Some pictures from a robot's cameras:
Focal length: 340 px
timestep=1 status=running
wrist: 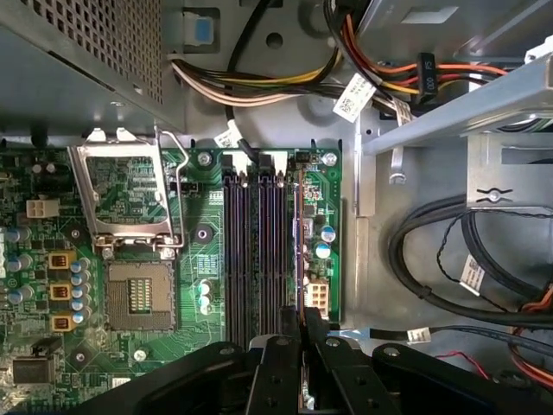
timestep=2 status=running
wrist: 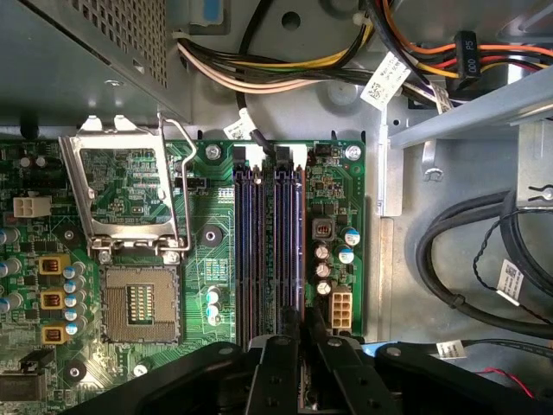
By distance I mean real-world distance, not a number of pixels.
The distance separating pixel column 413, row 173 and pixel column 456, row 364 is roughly 113 mm.
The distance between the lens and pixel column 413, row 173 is 191 mm.
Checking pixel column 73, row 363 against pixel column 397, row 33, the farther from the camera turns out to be pixel column 73, row 363.
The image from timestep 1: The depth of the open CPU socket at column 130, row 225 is 194 mm.
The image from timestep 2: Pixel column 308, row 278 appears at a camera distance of 174 mm.
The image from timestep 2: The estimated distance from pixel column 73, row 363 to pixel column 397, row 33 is 226 mm.
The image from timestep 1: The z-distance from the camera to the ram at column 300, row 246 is 195 mm.
